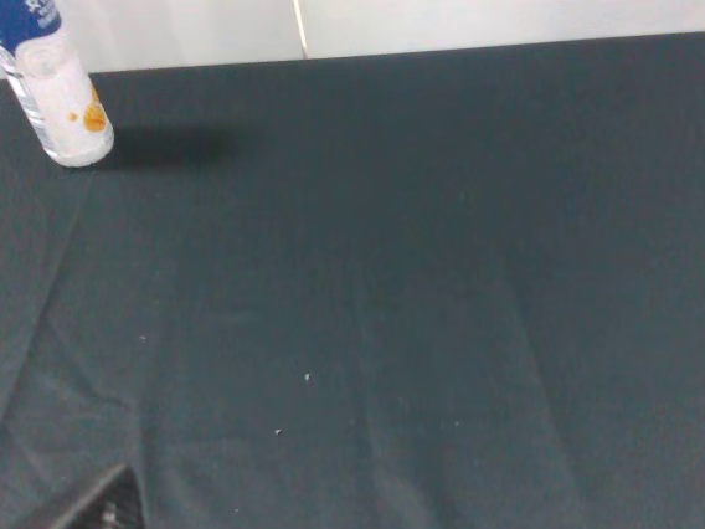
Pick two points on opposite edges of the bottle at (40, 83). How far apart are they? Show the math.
True span ≈ 4.8 cm
Opposite edges: (17, 95), (81, 65)
Apparent span = √((81 - 17)² + (95 - 65)²) = 71 px
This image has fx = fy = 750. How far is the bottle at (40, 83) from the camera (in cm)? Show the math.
Depth = focal length · true span / apparent span = 750 · 4.8 / 71 = 50.7 cm
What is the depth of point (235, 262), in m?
0.513
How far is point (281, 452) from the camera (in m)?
0.419
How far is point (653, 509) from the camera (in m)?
0.391
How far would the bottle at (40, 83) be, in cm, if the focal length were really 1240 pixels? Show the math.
Depth = focal length · true span / apparent span = 1240 · 4.8 / 71 = 83.8 cm
